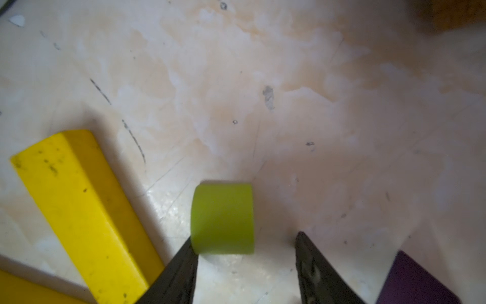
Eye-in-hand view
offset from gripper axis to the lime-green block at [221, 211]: 0.011 m to the left, then 0.026 m up
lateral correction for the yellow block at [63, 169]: Left
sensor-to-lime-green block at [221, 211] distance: 0.083 m
